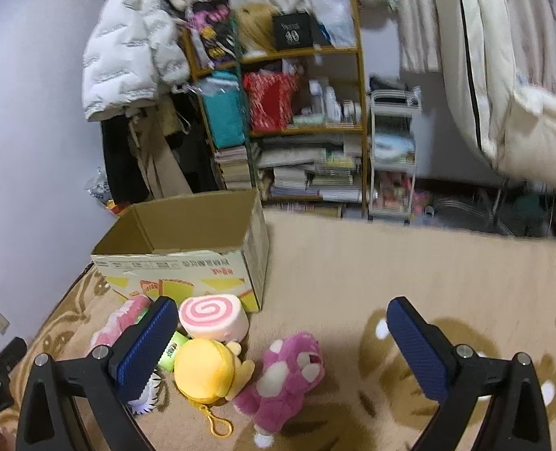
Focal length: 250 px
Checking: how far is the pink bear near x=287, y=378 from the point at x=80, y=145? Roughly is fine.
=> approximately 1341 millimetres
Checking: how far is the swirl roll near x=213, y=318 from the yellow plush near x=207, y=370? Roughly is fine.
=> approximately 64 millimetres
Checking: how far is the point at x=430, y=164 from the point at x=245, y=164? Roughly is fine.
=> approximately 955 millimetres
Checking: how far is the point at x=354, y=61 from the point at x=203, y=156? Roughly is fine.
=> approximately 875 millimetres
Checking: how far is the point at x=226, y=29 from the point at x=297, y=106? Roughly is fine.
=> approximately 473 millimetres
How much more distant from the viewpoint is the swirl roll near x=213, y=318 than the yellow plush near x=207, y=370? Roughly is fine.
=> approximately 48 millimetres
Please report the distance between the lens and the pink bear near x=287, y=378. Roughly is fine.
=> approximately 209 millimetres
